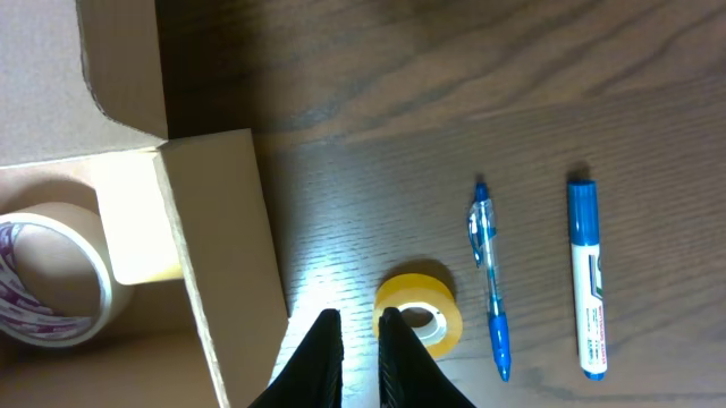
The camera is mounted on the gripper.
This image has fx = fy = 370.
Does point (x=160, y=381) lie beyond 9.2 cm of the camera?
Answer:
Yes.
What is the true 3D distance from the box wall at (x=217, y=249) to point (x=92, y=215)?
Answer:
13.0 cm.
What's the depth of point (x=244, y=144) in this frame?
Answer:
20.2 cm.
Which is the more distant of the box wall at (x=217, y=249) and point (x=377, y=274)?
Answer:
Point (x=377, y=274).
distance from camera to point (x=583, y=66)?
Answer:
20.4 cm.
